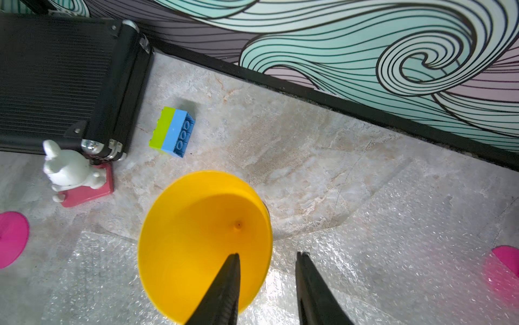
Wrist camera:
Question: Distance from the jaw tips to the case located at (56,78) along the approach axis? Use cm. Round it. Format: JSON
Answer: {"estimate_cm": 22}

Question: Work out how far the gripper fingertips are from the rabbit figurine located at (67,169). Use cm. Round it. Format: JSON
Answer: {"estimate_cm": 27}

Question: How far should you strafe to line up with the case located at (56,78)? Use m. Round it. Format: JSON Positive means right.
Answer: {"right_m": -0.30}

